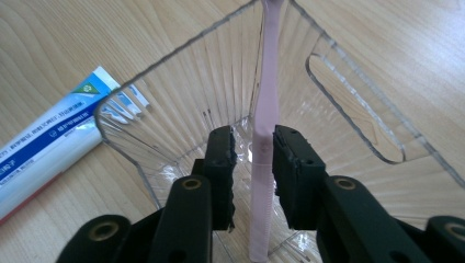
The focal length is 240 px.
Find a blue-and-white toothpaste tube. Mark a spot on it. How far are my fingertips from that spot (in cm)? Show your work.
Where the fingertips would meet: at (250, 145), depth ≈ 11.2 cm
Blue-and-white toothpaste tube: at (41, 152), depth ≈ 16.9 cm
Forward = object depth − fingertip depth = 16.9 − 11.2 = 5.7 cm
Right of the fingertips ≈ -14.5 cm
Down from the fingertips ≈ 0.9 cm
Distance = √(forward² + right² + down²) = √(5.7² + (-14.5)² + 0.9²) = 15.6 cm
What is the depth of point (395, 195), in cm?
18.2
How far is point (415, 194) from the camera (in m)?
0.181
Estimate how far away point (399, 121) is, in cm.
19.9
